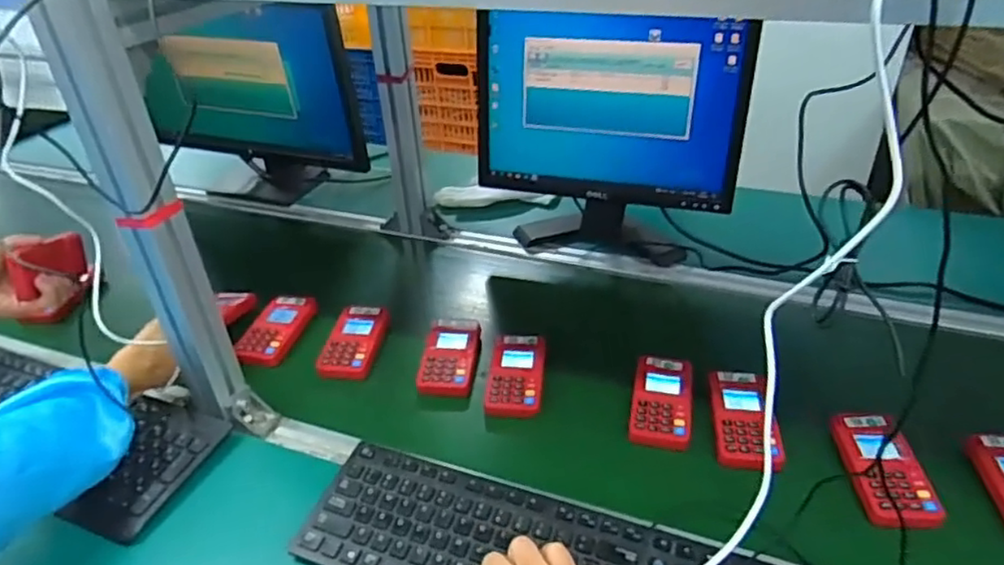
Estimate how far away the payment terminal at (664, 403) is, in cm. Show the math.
Endpoints: (660, 357), (660, 448)
True size ≈ 10.0 cm
Size in pixels = 448 - 357 = 91 px
Focal length ≈ 650 px
Depth = focal length * true size / size in pixels = 650 * 10.0 / 91 = 71.4 cm
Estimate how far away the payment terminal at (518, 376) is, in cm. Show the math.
Endpoints: (515, 335), (515, 417)
True size ≈ 9.7 cm
Size in pixels = 417 - 335 = 82 px
Depth = focal length * true size / size in pixels = 650 * 9.7 / 82 = 76.9 cm
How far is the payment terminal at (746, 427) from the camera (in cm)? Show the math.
Endpoints: (741, 372), (752, 470)
True size ≈ 10.4 cm
Size in pixels = sqrt((752 - 741)^2 + (470 - 372)^2) = 99 px
Depth = focal length * true size / size in pixels = 650 * 10.4 / 99 = 68.3 cm
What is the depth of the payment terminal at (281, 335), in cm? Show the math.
Endpoints: (304, 296), (250, 365)
True size ≈ 11.2 cm
Size in pixels = sqrt((304 - 250)^2 + (365 - 296)^2) = 88 px
Depth = focal length * true size / size in pixels = 650 * 11.2 / 88 = 82.7 cm
